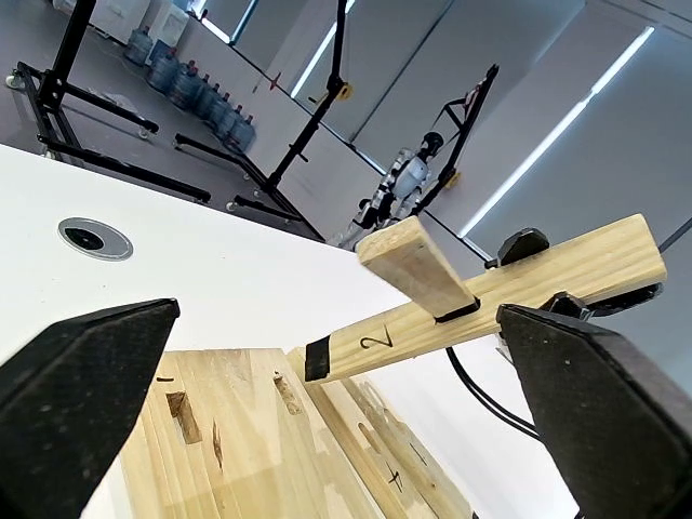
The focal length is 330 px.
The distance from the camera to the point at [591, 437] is 60 mm.
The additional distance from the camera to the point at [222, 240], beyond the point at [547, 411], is 389 mm.
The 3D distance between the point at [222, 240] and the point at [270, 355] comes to 233 mm.
